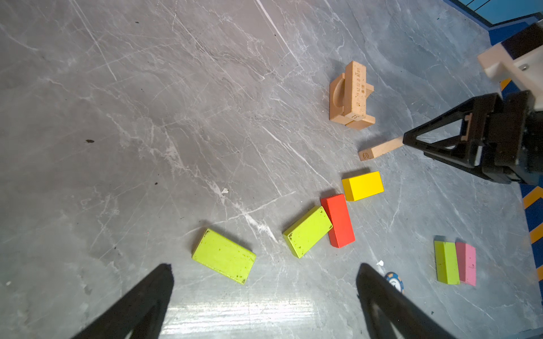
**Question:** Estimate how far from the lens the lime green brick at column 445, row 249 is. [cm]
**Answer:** 31.1 cm

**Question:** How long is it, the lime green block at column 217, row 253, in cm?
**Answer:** 6.0 cm

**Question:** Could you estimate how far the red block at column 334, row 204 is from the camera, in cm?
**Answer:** 25.0 cm

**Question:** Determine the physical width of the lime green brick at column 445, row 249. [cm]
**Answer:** 3.4 cm

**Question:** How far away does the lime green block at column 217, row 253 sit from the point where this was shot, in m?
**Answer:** 0.193 m

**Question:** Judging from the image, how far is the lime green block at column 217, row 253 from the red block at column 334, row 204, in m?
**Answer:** 0.155 m

